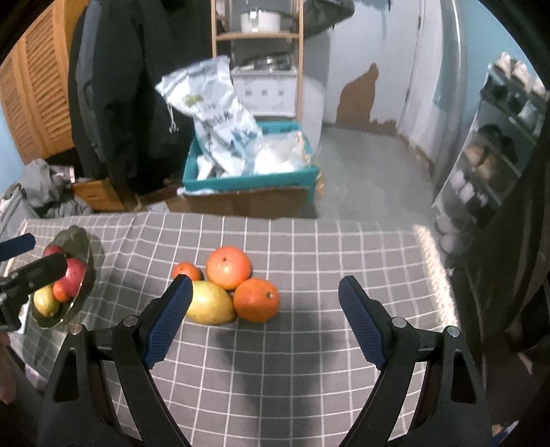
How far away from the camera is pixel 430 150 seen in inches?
46.03

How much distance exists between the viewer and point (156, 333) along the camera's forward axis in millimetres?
66

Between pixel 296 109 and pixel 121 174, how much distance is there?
62.6 cm

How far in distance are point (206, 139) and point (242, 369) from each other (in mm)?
530

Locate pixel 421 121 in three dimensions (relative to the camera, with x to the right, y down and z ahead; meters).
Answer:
(1.186, -0.772, 1.156)

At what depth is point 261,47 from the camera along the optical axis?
2.315 ft

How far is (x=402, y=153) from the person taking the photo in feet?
4.212

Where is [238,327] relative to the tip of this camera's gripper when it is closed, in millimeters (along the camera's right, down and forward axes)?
(-40, 115, 148)

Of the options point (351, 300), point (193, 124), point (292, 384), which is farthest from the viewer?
point (193, 124)

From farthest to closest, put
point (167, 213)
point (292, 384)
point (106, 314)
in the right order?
point (167, 213)
point (106, 314)
point (292, 384)

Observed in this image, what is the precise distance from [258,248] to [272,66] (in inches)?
27.02

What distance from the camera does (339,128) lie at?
147.7 centimetres

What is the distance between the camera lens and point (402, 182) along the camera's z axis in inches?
42.03

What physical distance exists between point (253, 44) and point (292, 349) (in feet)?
3.494

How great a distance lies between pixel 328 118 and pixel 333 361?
1.618 m

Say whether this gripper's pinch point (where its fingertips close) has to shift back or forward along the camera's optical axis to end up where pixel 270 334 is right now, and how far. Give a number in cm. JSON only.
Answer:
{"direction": "forward", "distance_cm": 14.2}

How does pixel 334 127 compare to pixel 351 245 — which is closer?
pixel 351 245

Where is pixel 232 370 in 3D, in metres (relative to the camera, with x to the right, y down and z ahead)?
(-0.045, 0.200, 0.233)

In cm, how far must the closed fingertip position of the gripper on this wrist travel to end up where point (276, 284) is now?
20.0

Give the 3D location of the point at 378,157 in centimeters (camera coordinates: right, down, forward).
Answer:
(75.2, -43.5, 122.9)

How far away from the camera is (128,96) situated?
41.3 cm

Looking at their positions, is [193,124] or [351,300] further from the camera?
[193,124]

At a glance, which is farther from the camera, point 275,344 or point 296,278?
point 296,278

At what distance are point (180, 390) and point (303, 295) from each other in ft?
0.763

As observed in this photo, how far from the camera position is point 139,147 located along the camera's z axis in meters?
0.575

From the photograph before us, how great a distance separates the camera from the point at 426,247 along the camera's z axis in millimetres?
312

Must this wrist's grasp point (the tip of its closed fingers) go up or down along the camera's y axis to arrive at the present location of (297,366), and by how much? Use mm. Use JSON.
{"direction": "down", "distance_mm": 159}
